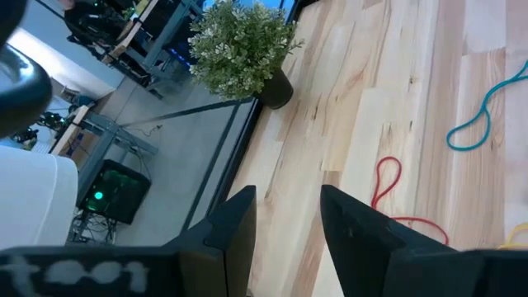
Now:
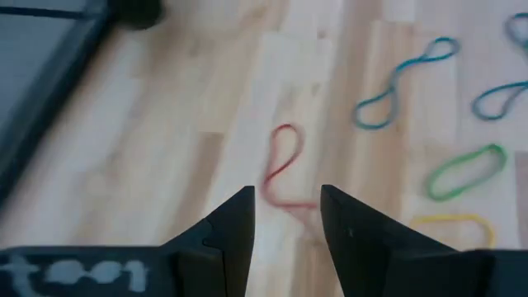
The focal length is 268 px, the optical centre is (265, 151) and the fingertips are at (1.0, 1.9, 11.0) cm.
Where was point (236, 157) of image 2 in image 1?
[350, 186]
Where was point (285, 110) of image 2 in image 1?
[386, 146]
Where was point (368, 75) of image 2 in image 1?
[458, 105]
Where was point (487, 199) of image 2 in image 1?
out of view
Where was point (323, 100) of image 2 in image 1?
[416, 134]
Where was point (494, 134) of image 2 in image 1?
out of view
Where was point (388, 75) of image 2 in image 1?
[480, 100]
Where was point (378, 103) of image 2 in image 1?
[470, 127]
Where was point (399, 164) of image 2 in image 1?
[497, 177]
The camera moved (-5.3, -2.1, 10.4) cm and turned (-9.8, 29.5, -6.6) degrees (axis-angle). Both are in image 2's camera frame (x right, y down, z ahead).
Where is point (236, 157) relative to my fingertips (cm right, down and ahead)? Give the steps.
In image 1: (350, 186)
Lens distortion: small
Without the rotation = (350, 186) rotated by (9.8, -29.5, 6.6) degrees = (207, 140)
Disparity in x = 207 - 236 = -29 px
Pixels from centre = 207 - 265 = -58 px
Depth = (focal length * move right - pixels from centre * move ahead) / disparity = (268 * (-5.3) - (-58) * 10.4) / (-29) = (-1420.4 - (-603.2)) / (-29) = -817.2 / (-29) = 28.2 cm
Right of the camera = (x - centre x) * depth / focal length = (236 - 265) * 28.2 / 268 = -3.1 cm
Down from the camera = (y - centre y) * depth / focal length = (157 - 151) * 28.2 / 268 = 0.6 cm
Offset = (right, down, depth) - fingertips = (-3.1, 0.6, 28.2) - (1.0, 1.9, 11.0) = (-4.1, -1.3, 17.2) cm
Would the fingertips close on that exact spot? no
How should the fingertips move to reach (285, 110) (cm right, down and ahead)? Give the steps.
In image 1: (386, 146)
Lens distortion: small
Without the rotation = (386, 146) rotated by (9.8, -29.5, 6.6) degrees = (244, 106)
Disparity in x = 244 - 285 = -41 px
Pixels from centre = 244 - 265 = -21 px
Depth = (focal length * move right - pixels from centre * move ahead) / disparity = (268 * (-5.3) - (-21) * 10.4) / (-41) = (-1420.4 - (-218.4)) / (-41) = -1202 / (-41) = 29.3 cm
Right of the camera = (x - centre x) * depth / focal length = (285 - 265) * 29.3 / 268 = 2.2 cm
Down from the camera = (y - centre y) * depth / focal length = (110 - 151) * 29.3 / 268 = -4.5 cm
Offset = (right, down, depth) - fingertips = (2.2, -4.5, 29.3) - (1.0, 1.9, 11.0) = (1.2, -6.4, 18.3) cm
Would the fingertips close on that exact spot? no
